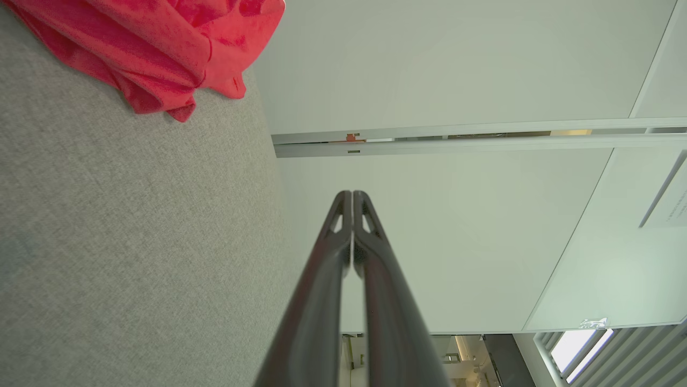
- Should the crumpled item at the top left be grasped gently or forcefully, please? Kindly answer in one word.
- Gently
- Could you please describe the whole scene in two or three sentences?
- A closed gripper points into the scene, with a plain grey textured surface on the left and a crumpled red cloth at the top left. Large pale panels with a gap between them fill much of the right side. The image appears to be turned sideways, and part of a room with a bright light is visible at the bottom right.
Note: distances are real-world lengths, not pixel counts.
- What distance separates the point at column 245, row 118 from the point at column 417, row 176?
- 58.4cm
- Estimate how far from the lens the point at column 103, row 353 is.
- 14.1cm
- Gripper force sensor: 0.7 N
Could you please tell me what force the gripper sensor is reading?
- 0.7 N
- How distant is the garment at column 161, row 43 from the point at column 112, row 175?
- 8.3cm
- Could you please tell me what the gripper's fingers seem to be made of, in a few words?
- Dark metal or plastic
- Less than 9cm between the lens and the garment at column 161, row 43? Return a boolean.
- False
